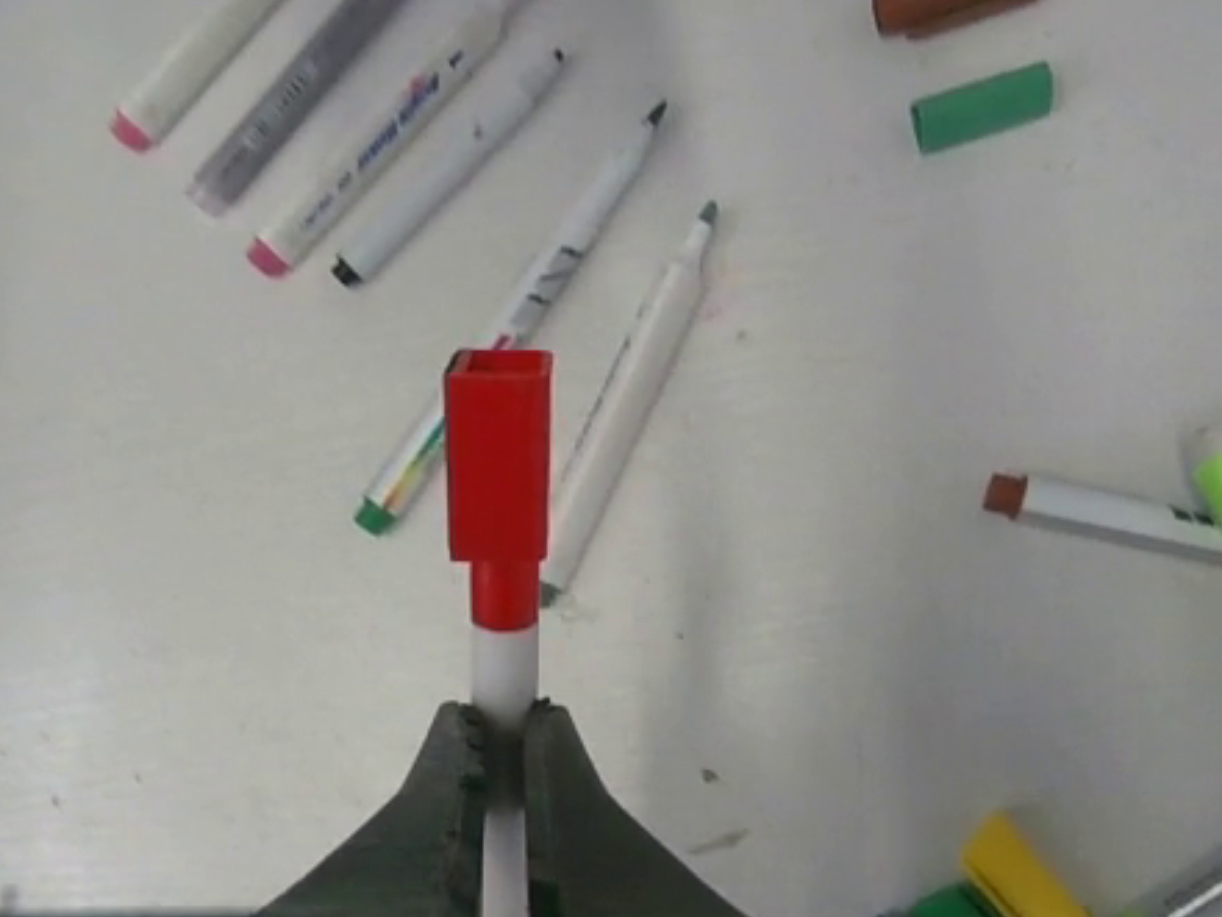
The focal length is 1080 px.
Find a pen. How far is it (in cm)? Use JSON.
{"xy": [623, 401], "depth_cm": 27.1}
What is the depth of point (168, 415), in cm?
31.7
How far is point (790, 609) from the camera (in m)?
0.264
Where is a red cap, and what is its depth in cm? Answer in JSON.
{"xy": [495, 387], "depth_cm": 12.2}
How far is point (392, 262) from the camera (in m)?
0.301
